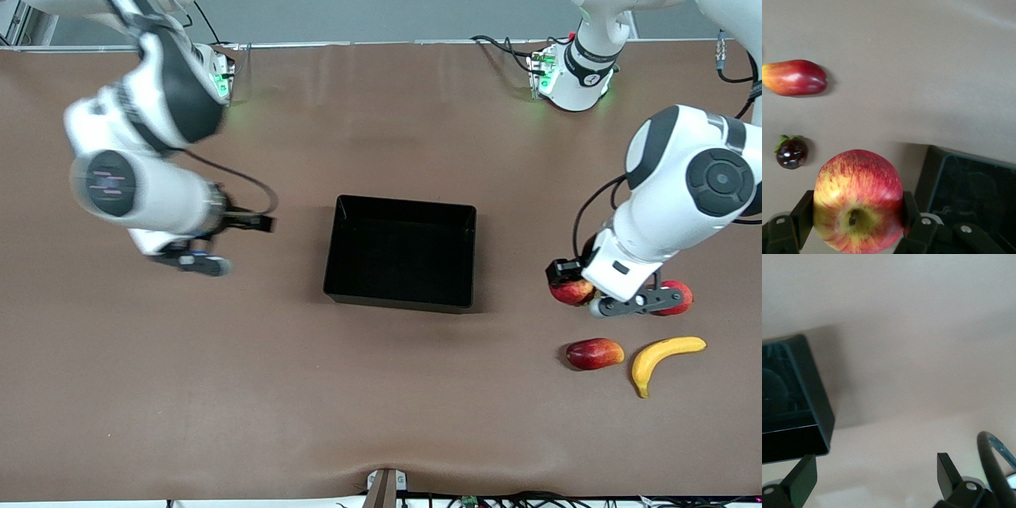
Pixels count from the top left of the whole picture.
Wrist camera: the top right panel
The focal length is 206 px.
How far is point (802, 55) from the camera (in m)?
0.401
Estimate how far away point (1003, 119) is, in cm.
43.7
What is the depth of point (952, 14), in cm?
39.9
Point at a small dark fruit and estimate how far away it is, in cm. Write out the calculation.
Pixel: (791, 152)
Edge pixels: (775, 149), (807, 156)
Size in the image = √((807 - 775)² + (156 - 149)²) = 33 px
Physical size ≈ 6.0 cm
Depth = focal length × physical size / size in the image = 206 × 6.0 / 33 = 37.5 cm
